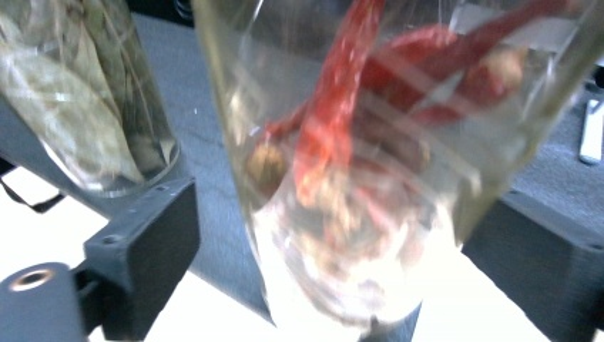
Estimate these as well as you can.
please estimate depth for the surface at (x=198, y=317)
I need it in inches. Around 13.1 in.
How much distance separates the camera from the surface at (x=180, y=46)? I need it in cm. Around 29.3 cm.
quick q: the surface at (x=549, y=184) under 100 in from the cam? yes
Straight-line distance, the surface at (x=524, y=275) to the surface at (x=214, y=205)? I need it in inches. About 5.5 in apart.
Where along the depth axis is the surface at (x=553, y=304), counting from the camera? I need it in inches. About 2.5 in.
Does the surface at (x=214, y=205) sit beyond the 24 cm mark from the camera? no
